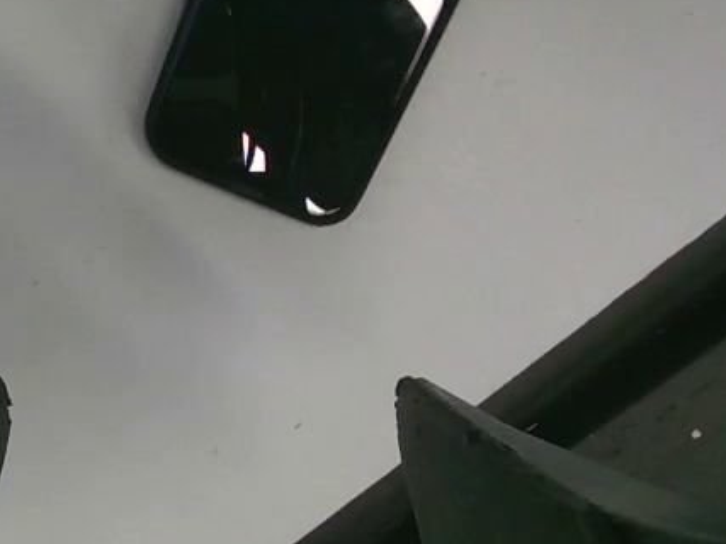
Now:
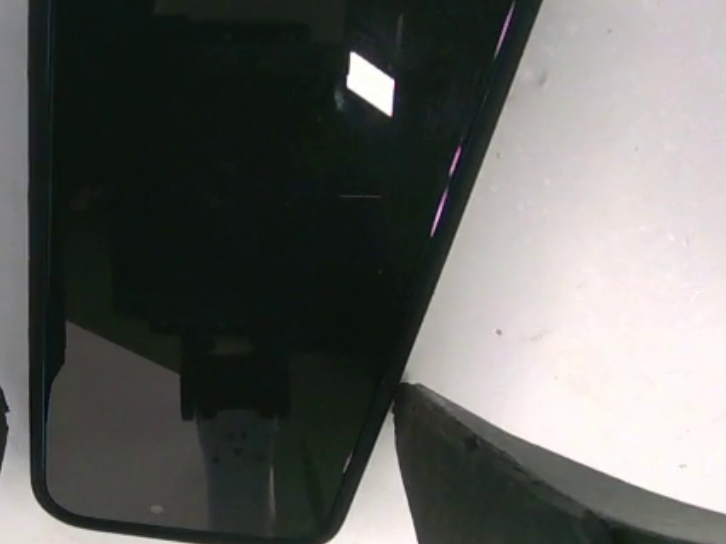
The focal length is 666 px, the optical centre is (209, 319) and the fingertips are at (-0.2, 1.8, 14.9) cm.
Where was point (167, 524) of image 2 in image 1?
[231, 181]
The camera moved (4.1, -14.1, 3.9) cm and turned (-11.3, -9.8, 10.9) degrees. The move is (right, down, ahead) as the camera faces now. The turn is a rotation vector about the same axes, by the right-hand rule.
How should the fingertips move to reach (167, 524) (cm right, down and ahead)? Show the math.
In image 1: (231, 181)
Lens distortion: small
Without the rotation = (231, 181) rotated by (11.3, 9.8, -10.9) degrees = (309, 20)
Disparity in y = 20 − 524 = -504 px
Pixels from centre = 20 − 319 = -299 px
Depth = (focal length × move down − pixels from centre × move ahead) / disparity = (666 × (-14.1) − (-299) × 3.9) / (-504) = (-9390.6 − (-1166.1)) / (-504) = -8224.5 / (-504) = 16.3 cm
Right of the camera = (x − centre x) × depth / focal length = (167 − 209) × 16.3 / 666 = -1.0 cm
Down from the camera = (y − centre y) × depth / focal length = (524 − 319) × 16.3 / 666 = 5.0 cm
Offset = (right, down, depth) − fingertips = (-1.0, 5.0, 16.3) − (-0.2, 1.8, 14.9) = (-0.8, 3.2, 1.4) cm
Between the fingers? no
